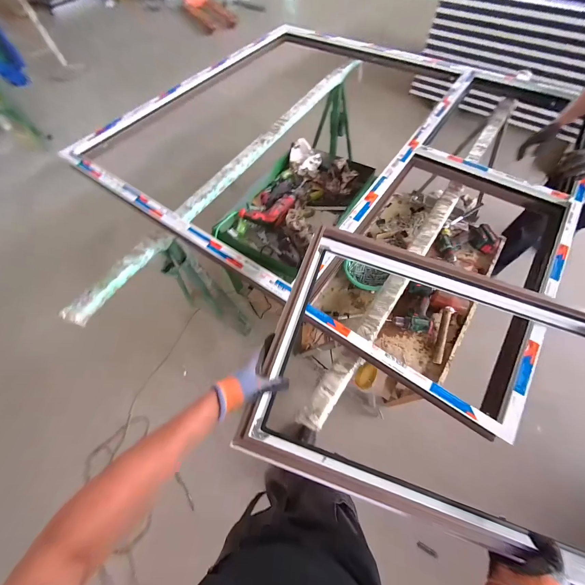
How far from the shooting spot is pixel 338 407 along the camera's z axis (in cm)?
145.5

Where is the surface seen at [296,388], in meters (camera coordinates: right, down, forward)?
(0.023, 0.567, 1.493)

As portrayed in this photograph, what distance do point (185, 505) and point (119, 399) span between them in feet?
3.147

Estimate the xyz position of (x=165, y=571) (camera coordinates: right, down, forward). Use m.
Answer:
(-0.569, 1.250, 1.138)

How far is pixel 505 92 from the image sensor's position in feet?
4.452

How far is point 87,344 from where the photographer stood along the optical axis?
62.24 inches

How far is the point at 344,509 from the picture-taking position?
569mm

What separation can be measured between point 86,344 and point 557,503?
2331 millimetres

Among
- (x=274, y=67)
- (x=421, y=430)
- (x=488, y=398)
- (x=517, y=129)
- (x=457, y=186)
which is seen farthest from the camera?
(x=274, y=67)

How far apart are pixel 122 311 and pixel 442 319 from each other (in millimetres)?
1853

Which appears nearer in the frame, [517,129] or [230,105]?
[517,129]

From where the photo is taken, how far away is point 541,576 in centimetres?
36.1

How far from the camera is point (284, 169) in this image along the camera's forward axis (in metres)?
1.345

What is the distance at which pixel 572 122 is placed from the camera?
1.155 meters

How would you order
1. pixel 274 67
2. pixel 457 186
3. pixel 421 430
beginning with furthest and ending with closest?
1. pixel 274 67
2. pixel 421 430
3. pixel 457 186

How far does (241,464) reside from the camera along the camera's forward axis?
1363 mm

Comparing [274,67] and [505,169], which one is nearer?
[505,169]

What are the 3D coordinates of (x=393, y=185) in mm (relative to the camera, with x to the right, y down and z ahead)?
(399, -425, 1008)

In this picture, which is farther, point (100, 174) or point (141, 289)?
point (141, 289)

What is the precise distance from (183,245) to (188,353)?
0.986 metres

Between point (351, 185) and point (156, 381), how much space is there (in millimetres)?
1634

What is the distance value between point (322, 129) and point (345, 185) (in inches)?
36.36

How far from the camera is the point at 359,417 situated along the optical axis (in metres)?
1.425
